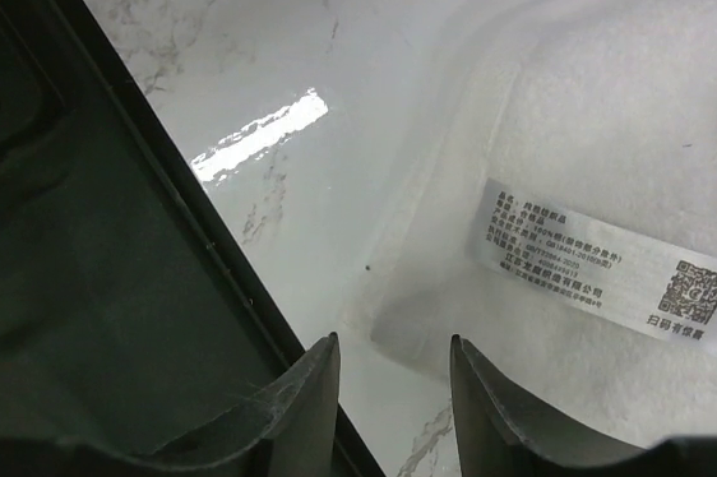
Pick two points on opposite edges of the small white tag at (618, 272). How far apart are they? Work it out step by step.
True size ≈ 2.5 cm
Edge pixels: (603, 317), (632, 232)
Size in the image = sqrt((632 - 603)^2 + (317 - 232)^2) = 90 px
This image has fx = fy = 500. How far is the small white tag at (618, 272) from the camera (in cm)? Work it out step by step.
Depth = focal length * true size / size in the image = 500 * 2.5 / 90 = 13.9 cm
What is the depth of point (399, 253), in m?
0.175
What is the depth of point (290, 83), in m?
0.164
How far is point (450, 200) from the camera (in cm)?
17.1
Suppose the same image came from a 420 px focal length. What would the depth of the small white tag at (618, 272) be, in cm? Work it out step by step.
Depth = focal length * true size / size in the image = 420 * 2.5 / 90 = 11.7 cm
